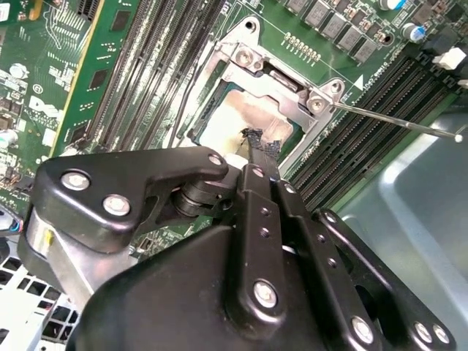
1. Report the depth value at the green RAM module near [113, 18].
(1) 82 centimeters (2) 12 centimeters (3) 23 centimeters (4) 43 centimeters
2
